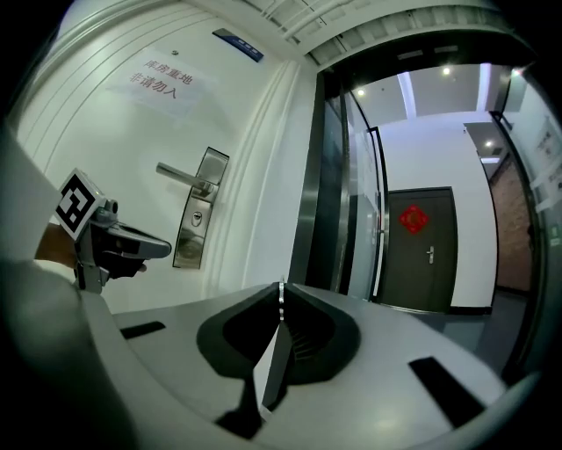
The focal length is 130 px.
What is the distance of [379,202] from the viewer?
104.7 centimetres

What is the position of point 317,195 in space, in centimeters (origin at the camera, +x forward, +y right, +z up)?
(50.2, 13.7, 9.8)

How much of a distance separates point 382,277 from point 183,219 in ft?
4.379

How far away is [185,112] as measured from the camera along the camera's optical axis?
27.1 centimetres

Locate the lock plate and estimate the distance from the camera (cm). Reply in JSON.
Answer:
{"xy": [194, 211], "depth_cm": 30.1}

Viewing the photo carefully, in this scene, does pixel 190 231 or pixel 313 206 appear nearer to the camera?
pixel 190 231

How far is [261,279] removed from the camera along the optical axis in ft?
1.280

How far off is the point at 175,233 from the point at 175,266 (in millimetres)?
84

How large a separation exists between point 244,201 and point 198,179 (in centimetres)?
13.9

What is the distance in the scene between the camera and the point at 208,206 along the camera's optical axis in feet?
1.066

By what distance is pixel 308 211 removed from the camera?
1.671 ft

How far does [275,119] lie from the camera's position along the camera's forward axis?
438 millimetres

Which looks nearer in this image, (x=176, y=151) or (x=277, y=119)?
(x=176, y=151)

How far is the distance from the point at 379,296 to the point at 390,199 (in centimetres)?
258.3

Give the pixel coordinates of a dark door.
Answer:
(421,250)

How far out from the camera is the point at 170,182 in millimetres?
268

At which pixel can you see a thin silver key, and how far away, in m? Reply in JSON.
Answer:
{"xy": [282, 294], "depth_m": 0.103}

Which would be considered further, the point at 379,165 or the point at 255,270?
the point at 379,165

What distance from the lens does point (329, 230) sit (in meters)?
0.513

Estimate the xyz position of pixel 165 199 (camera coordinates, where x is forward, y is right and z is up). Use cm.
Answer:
(26.1, -28.5, 5.1)
